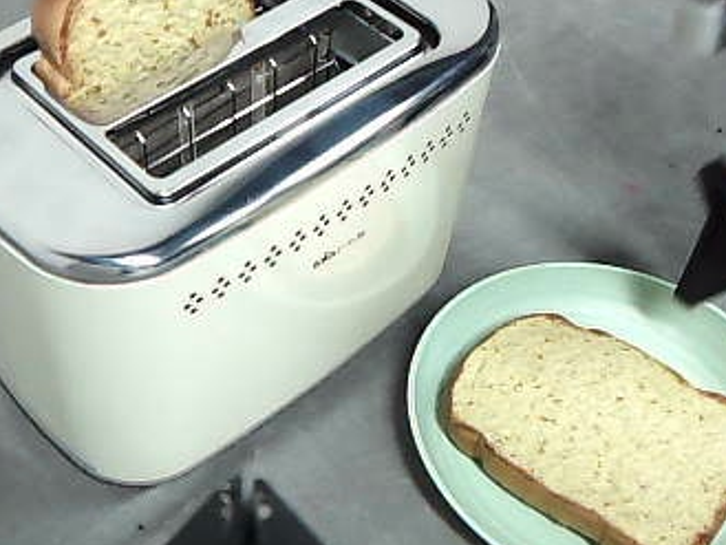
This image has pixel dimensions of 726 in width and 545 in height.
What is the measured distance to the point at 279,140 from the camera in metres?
0.395

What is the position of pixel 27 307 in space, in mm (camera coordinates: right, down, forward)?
(-134, 14, 391)

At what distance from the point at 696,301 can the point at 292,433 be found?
0.223 metres

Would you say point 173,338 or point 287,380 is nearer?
point 173,338

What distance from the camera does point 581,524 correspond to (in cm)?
48.6

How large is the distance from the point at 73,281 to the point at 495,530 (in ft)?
0.808

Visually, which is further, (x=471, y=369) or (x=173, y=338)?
(x=471, y=369)

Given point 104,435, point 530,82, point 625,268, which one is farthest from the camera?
point 530,82

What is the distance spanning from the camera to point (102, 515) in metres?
0.481

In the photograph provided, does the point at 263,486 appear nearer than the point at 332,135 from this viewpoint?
No

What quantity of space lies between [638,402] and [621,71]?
308mm

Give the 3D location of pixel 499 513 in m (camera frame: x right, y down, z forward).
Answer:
(0.066, 0.118, 0.497)

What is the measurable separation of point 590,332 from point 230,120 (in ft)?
0.759

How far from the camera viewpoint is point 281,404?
0.506 meters

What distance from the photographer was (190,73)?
42.7 centimetres

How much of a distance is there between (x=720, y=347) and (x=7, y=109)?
0.396 metres

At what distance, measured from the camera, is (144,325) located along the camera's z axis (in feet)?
1.235

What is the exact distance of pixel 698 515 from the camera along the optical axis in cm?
48.1

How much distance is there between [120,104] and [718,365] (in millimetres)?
356

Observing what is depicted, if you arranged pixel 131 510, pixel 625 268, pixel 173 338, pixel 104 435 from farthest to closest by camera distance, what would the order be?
pixel 625 268
pixel 131 510
pixel 104 435
pixel 173 338

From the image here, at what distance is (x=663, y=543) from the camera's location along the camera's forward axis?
47.0 cm

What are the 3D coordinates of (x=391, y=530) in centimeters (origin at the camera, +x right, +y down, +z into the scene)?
(1.4, 12.7, 49.2)

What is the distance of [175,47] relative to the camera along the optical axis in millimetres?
440
